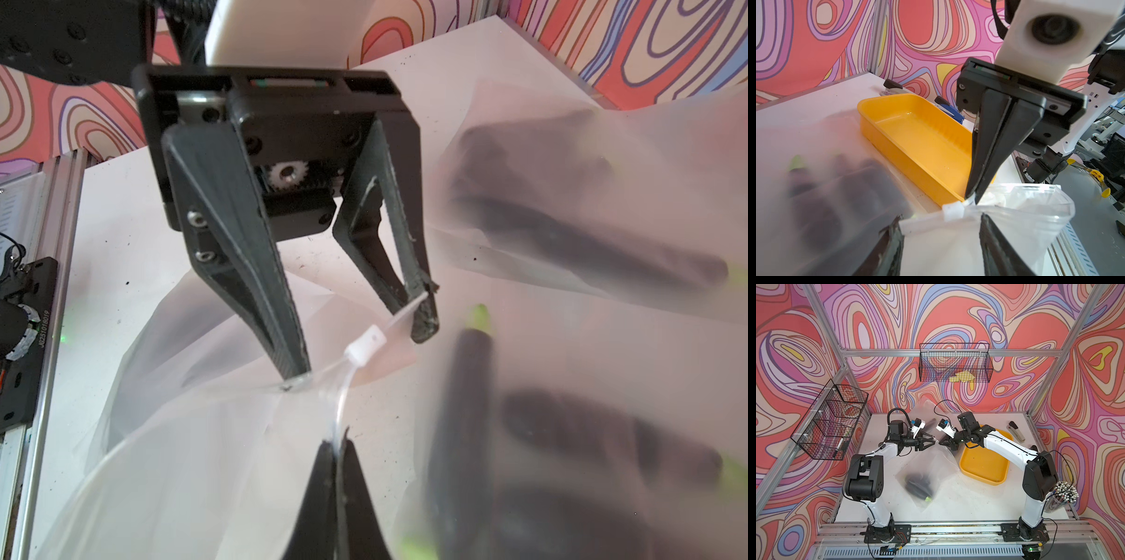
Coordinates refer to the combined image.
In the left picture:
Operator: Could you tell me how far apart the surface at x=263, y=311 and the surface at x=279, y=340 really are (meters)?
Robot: 0.010 m
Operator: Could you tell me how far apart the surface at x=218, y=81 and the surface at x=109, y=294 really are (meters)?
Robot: 0.371 m
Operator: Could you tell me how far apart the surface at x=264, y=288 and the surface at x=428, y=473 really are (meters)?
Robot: 0.226 m
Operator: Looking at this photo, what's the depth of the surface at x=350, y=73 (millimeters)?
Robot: 132 mm
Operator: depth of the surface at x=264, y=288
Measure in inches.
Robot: 3.8 in
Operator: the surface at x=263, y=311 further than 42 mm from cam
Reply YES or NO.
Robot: YES
